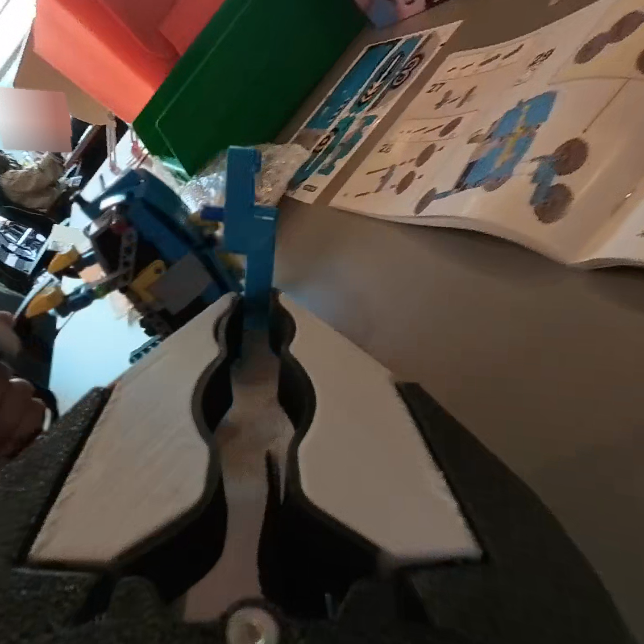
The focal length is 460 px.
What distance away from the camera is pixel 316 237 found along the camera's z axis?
12.72 inches

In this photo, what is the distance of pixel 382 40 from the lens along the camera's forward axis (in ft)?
1.465

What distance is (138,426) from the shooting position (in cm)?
8.0

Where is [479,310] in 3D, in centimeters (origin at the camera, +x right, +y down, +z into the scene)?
(6.3, -0.3, 20.2)

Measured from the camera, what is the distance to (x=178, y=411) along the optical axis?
0.084 meters

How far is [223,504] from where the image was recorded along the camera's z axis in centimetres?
7.4

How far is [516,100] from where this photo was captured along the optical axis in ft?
0.796

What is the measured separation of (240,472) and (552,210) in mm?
184

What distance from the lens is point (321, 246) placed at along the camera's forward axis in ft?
1.030

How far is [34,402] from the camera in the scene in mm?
328

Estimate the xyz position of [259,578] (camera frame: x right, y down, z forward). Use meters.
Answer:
(-0.028, 0.111, 0.188)

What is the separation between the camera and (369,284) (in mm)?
258

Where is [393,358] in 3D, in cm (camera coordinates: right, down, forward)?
(3.0, 1.8, 21.6)

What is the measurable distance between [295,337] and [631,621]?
0.107m

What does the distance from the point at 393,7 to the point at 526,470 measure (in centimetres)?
42.6
